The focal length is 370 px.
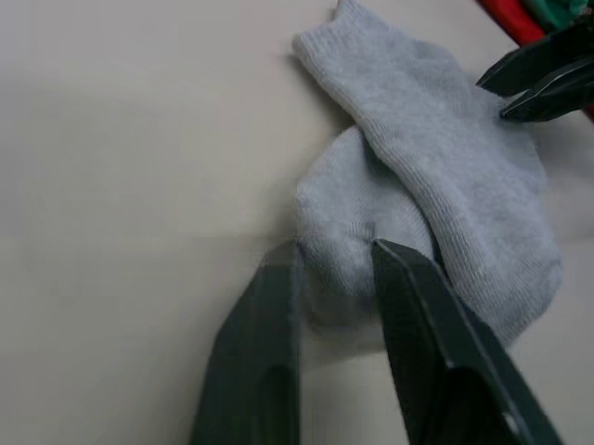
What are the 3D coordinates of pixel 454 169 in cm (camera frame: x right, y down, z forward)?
(5.9, -1.9, 13.4)

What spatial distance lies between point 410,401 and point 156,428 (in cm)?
5.5

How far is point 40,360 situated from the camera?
7.7cm

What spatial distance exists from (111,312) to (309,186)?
0.195 ft

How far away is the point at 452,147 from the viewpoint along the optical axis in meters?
0.14

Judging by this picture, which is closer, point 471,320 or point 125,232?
point 471,320

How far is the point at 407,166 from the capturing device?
12.2cm

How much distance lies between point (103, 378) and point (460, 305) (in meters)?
0.08

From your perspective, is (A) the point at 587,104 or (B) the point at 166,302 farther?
(A) the point at 587,104

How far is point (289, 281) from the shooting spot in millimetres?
73

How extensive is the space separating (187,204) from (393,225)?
0.06 m

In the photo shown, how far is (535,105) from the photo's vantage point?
7.47 inches

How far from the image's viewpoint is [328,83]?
144 mm

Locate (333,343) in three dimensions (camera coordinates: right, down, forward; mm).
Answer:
(10, 33, 98)

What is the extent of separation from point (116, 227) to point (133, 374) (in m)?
0.04

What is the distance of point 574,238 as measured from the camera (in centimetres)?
19.7

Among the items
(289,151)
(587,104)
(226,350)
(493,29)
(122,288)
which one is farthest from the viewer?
(493,29)

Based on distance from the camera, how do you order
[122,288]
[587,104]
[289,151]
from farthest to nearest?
[587,104], [289,151], [122,288]

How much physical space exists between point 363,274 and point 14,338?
0.08 m

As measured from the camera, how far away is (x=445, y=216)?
115 millimetres

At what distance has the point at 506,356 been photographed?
0.06m

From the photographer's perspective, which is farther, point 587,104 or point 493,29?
point 493,29

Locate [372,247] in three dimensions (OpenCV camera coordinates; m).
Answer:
(0.020, 0.007, 0.097)
